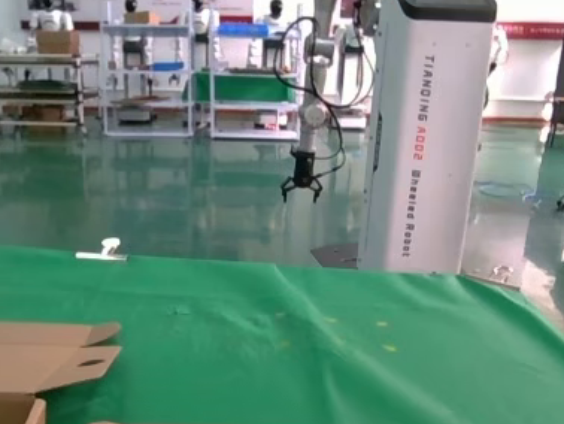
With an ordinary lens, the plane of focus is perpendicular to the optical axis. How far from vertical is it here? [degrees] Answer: 15
